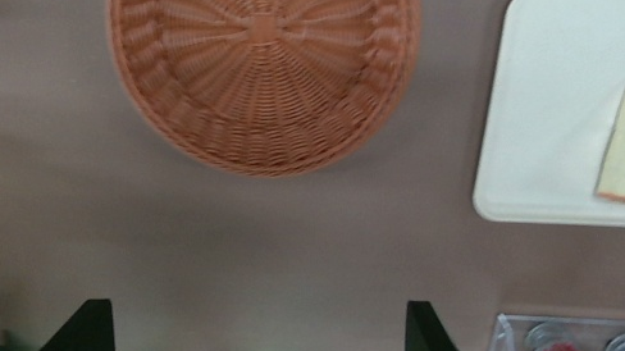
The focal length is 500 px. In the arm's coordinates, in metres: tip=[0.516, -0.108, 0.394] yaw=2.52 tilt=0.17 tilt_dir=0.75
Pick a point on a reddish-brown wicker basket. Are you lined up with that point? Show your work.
Reddish-brown wicker basket: pixel (263, 14)
Spot straight below the gripper: (298, 79)
Offset right in the picture ≈ -0.035 m
Offset up in the picture ≈ 0.067 m
Picture right, in the arm's axes = (cos(yaw), sin(yaw)) = (cos(2.52), sin(2.52)) = (-0.813, 0.582)
Picture up, in the arm's axes = (-sin(yaw), cos(yaw)) = (-0.582, -0.813)
Move = offset right × picture right + offset up × picture up = -0.035 × (-0.813, 0.582) + 0.067 × (-0.582, -0.813) = (-0.011, -0.075) m
New position = tip + move = (0.516, -0.108) + (-0.011, -0.075) = (0.505, -0.183) m
Length of the move = √((-0.011)² + (-0.075)²) = 0.076 m
Lined up (within 0.02 m)? 0.076 ≥ 0.02, so no
